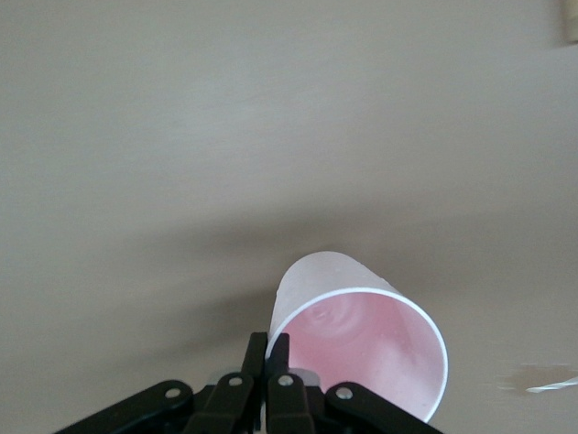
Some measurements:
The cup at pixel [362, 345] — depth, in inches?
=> 8.6
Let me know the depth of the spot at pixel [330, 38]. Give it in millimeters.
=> 259
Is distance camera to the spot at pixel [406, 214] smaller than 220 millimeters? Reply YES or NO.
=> NO
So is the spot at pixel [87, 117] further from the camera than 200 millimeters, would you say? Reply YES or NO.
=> YES
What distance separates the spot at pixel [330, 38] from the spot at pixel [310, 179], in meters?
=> 0.103
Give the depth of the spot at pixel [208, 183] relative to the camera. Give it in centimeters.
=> 26.7
